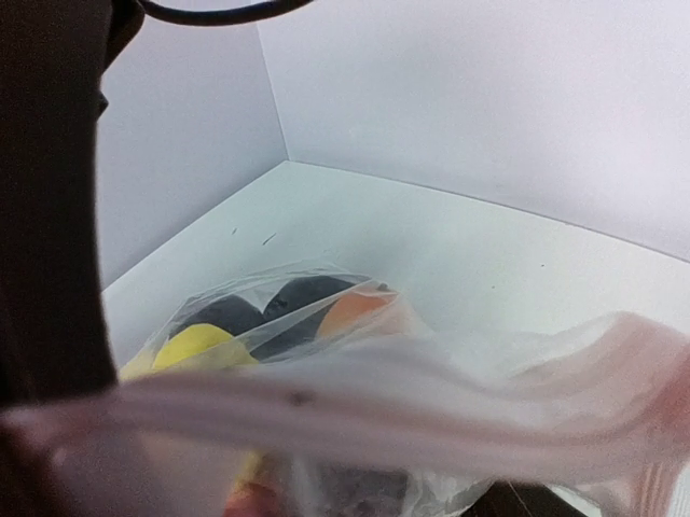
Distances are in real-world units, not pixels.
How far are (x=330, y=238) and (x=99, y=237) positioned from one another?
1.029 ft

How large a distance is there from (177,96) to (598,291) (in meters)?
0.577

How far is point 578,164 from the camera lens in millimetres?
361

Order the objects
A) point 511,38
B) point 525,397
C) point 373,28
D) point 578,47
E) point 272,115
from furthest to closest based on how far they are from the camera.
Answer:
point 272,115
point 373,28
point 511,38
point 578,47
point 525,397

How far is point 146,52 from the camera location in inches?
15.90

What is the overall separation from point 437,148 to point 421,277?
21.2cm

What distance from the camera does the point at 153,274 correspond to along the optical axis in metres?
0.446

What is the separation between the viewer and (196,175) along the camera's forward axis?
529mm

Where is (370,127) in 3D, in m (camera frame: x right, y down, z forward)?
(0.049, -0.196, 0.526)

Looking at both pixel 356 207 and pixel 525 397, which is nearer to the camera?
pixel 525 397

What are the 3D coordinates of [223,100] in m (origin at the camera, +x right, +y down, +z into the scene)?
(-0.178, -0.249, 0.527)

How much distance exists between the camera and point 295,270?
1.315 feet

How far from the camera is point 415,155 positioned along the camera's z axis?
50.7 cm

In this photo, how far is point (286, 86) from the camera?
1.882 ft

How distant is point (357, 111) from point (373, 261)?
10.07 inches

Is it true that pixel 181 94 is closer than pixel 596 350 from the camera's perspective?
No

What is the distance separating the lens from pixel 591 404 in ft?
0.711
